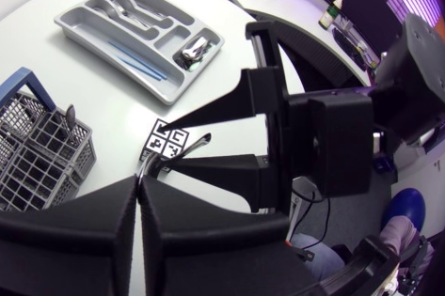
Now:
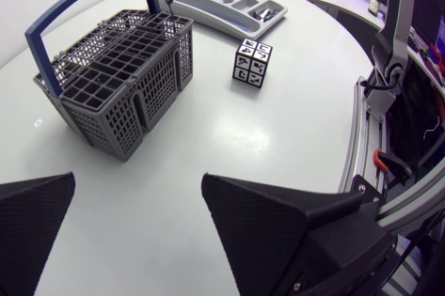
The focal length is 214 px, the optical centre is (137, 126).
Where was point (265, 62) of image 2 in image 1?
[175, 158]
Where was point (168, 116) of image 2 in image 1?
hidden
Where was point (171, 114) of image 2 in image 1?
hidden
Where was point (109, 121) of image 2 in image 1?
hidden
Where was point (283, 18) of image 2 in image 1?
[217, 50]
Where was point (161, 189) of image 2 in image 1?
hidden
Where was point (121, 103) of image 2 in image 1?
hidden
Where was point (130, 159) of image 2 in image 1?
hidden
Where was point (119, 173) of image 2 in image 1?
hidden
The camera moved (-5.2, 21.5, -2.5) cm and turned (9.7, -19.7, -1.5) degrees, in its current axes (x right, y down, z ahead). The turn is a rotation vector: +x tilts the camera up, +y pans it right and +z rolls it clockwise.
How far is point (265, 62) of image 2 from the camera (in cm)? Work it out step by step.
In image 1: (175, 158)
Lens distortion: too large to triangulate
Depth ≈ 29.7 cm
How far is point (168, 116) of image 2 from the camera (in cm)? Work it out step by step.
In image 1: hidden, so can't triangulate
Depth ≈ 34.3 cm
